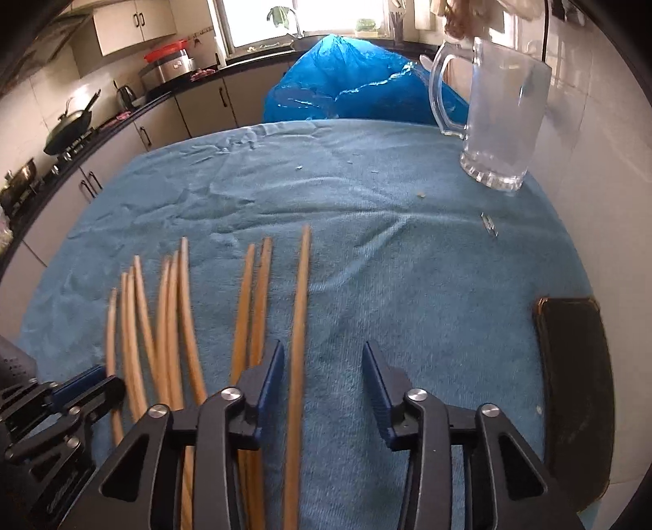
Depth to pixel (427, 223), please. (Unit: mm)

About 173 mm

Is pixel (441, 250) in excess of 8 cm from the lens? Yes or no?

Yes

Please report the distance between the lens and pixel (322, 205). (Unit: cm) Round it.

About 19 cm

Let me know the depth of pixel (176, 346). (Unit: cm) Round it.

About 13 cm

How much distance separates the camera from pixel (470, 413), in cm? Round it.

About 7 cm

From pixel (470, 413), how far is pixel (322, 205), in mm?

About 173 mm

